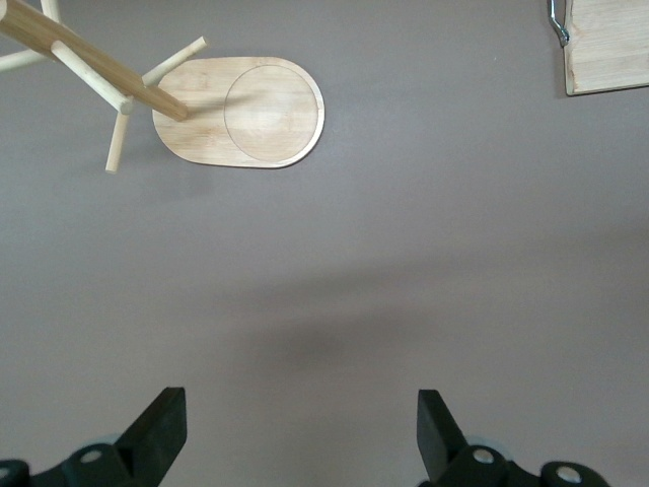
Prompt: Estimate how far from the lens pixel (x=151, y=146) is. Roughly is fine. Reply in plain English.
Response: 512 millimeters or so.

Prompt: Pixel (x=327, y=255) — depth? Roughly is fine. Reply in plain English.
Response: About 531 millimeters from the camera.

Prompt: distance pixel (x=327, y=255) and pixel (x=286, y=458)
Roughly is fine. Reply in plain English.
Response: 307 millimeters or so.

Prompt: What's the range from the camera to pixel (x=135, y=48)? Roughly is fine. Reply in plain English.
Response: Estimated at 494 millimeters.

